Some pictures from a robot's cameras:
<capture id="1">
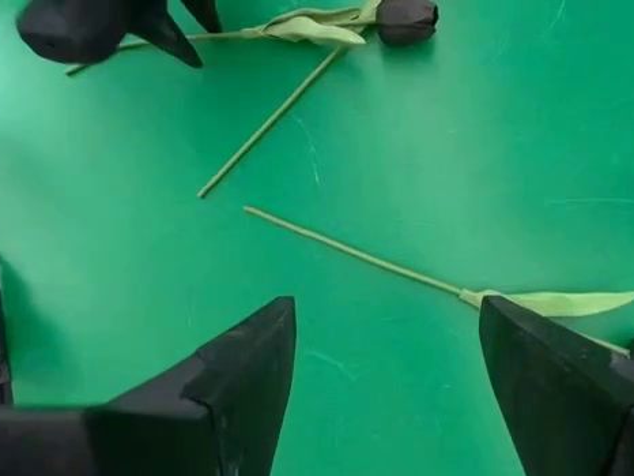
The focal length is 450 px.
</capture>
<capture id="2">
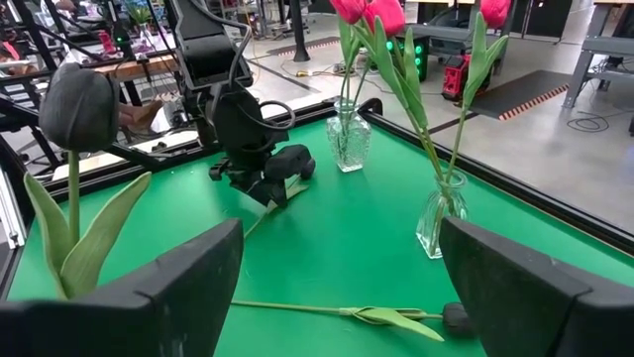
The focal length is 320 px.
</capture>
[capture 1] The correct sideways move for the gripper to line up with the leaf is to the right.
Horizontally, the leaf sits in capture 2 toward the left.
